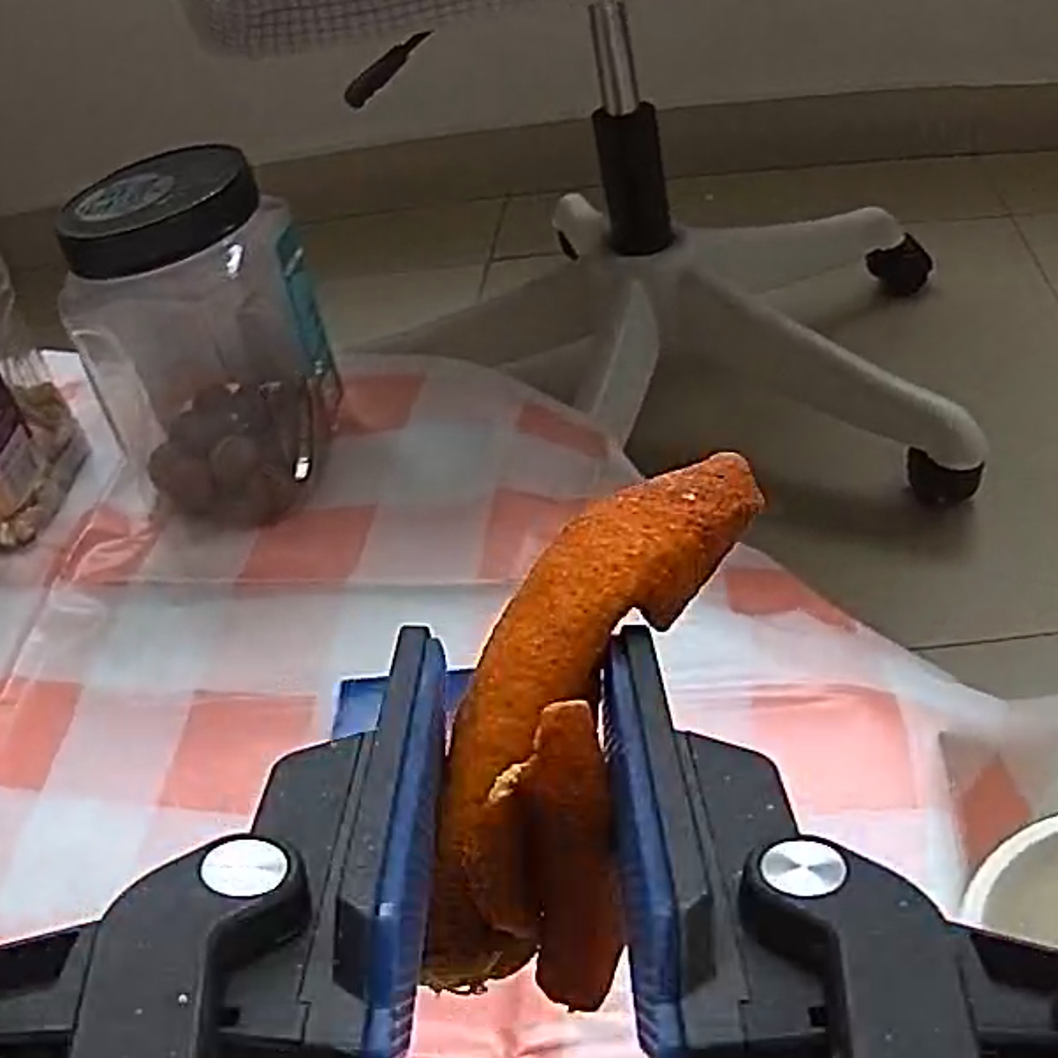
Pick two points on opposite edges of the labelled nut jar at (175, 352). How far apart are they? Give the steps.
Real size: about 11.2 cm
Edges: (95, 389), (312, 292)
Apparent size = sqrt((312 - 95)^2 + (389 - 292)^2) = 238 px
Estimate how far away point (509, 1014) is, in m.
0.294
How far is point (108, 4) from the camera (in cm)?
126.1
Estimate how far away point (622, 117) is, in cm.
79.7
